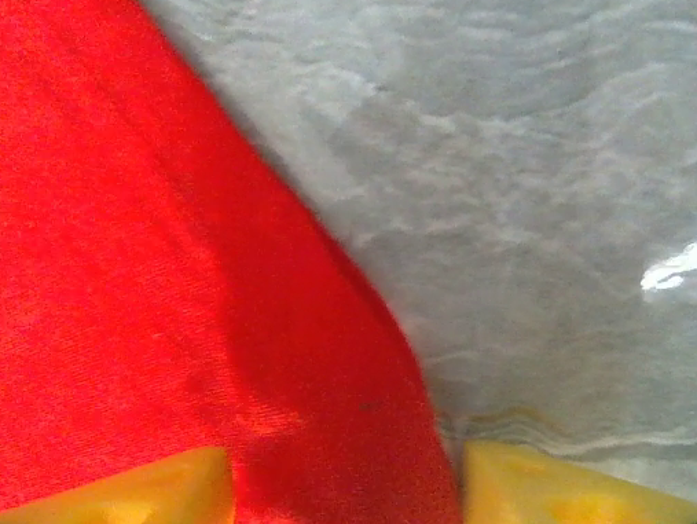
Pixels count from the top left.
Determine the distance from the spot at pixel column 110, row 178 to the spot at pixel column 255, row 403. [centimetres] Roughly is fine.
5 cm

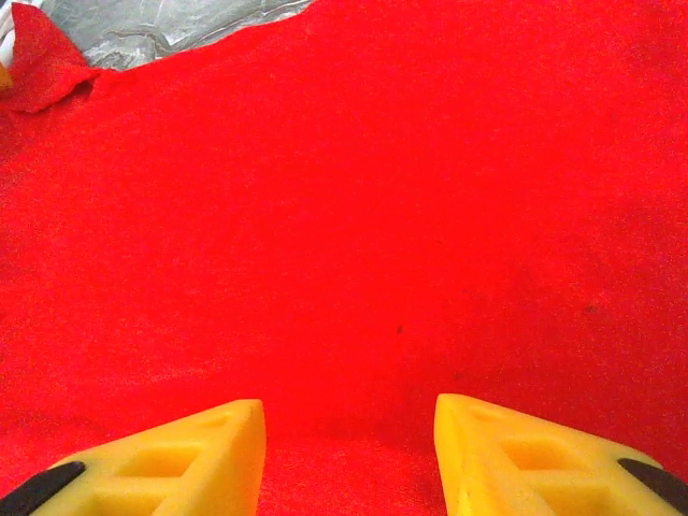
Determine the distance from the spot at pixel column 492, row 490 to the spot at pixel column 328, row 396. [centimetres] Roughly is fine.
10 cm

